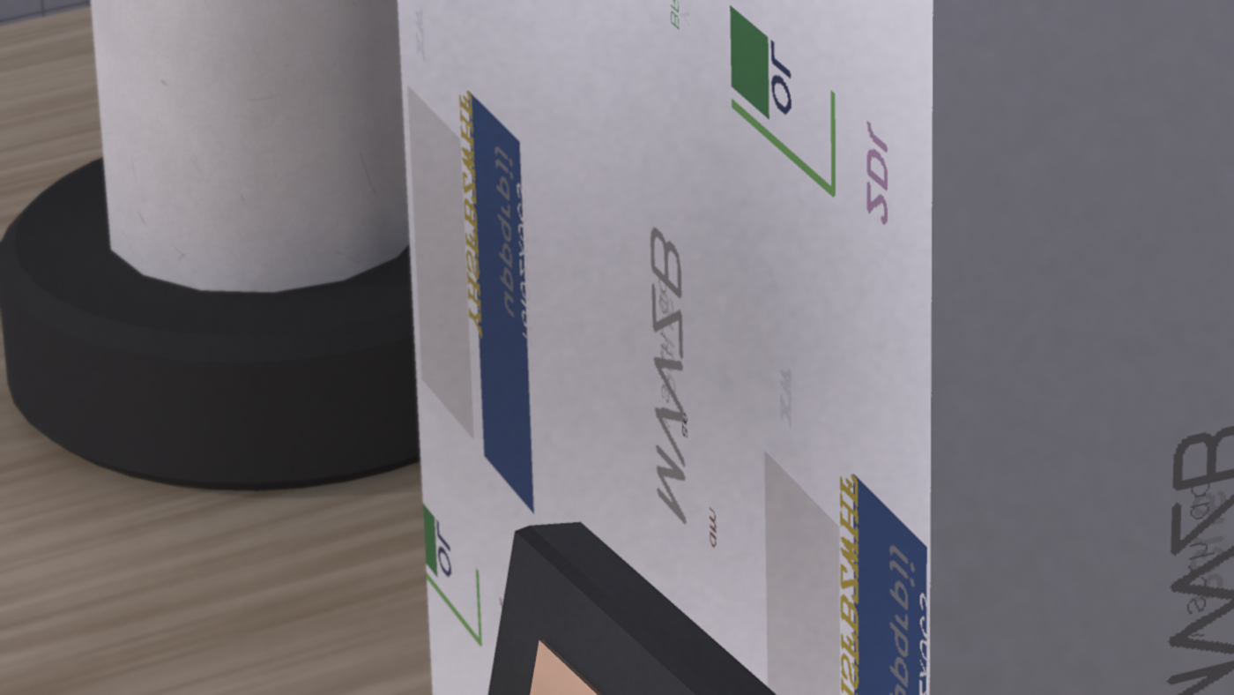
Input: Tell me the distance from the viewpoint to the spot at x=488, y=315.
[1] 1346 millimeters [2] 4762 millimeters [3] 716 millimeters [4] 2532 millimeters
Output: 3
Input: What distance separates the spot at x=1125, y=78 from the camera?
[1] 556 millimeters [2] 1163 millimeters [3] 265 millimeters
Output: 1
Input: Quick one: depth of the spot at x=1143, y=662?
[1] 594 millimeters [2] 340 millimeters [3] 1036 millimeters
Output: 1
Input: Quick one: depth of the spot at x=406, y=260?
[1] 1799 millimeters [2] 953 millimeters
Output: 2
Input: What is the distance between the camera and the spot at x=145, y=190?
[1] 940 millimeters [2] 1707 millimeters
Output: 1
